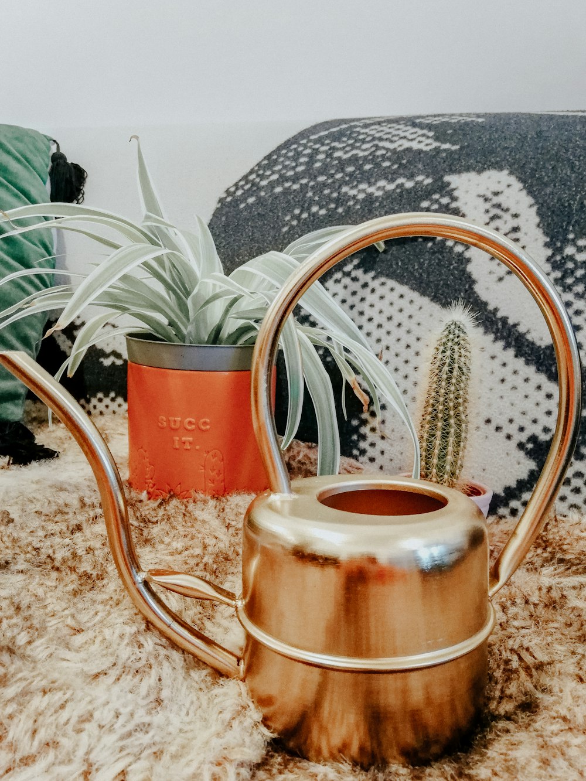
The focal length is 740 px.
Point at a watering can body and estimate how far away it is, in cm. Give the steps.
Position in the image: (367, 616)
Edges: (355, 477), (378, 763)
Apparent size = √((378 − 355)² + (763 − 477)²) = 287 px
Real size ≈ 14.1 cm
Distance from the camera = focal length × real size ÷ apparent size = 740 × 14.1 ÷ 287 = 36.4 cm
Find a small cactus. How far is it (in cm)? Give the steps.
Position in the image: (447, 399)
Edges: (439, 482), (458, 304)
Apparent size = √((458 − 439)² + (482 − 304)²) = 179 px
Real size ≈ 14.9 cm
Distance from the camera = focal length × real size ÷ apparent size = 740 × 14.9 ÷ 179 = 61.6 cm
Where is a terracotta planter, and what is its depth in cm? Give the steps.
Position in the image: (191, 419)
Edges: (169, 344), (213, 494)
Apparent size = √((213 − 169)² + (494 − 344)²) = 156 px
Real size ≈ 12.6 cm
Distance from the camera = focal length × real size ÷ apparent size = 740 × 12.6 ÷ 156 = 59.8 cm
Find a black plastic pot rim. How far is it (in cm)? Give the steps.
Position in the image: (187, 354)
Edges: (128, 350), (251, 361)
Apparent size = √((251 − 128)² + (361 − 350)²) = 123 px
Real size ≈ 9.8 cm
Distance from the camera = focal length × real size ÷ apparent size = 740 × 9.8 ÷ 123 = 59.0 cm
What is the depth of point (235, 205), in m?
0.772
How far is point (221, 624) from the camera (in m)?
0.457
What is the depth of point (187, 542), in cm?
52.2
